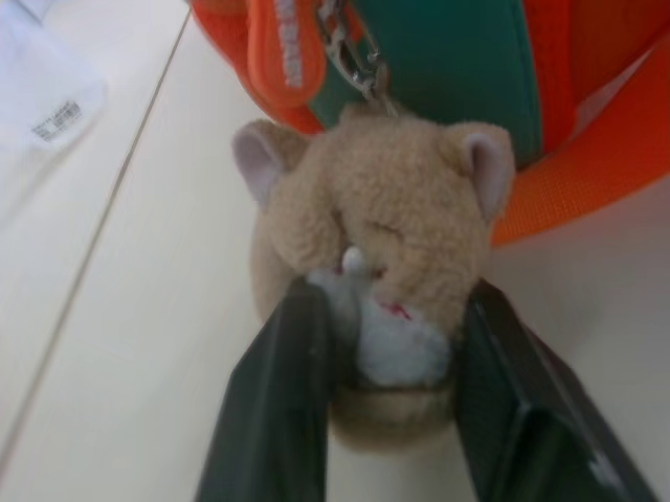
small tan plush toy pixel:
[372, 263]
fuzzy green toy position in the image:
not in the image
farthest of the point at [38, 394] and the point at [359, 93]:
point at [38, 394]
